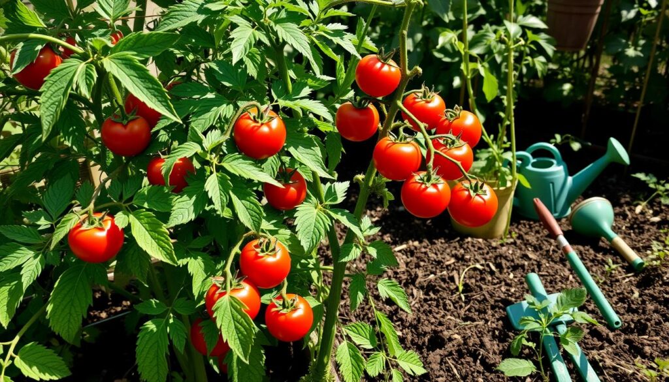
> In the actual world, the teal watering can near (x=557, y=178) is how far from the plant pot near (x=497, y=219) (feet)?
approximately 0.5 feet
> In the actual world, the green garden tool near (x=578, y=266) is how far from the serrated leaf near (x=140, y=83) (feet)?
approximately 2.8 feet
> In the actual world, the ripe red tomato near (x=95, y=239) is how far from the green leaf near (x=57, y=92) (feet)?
approximately 0.6 feet
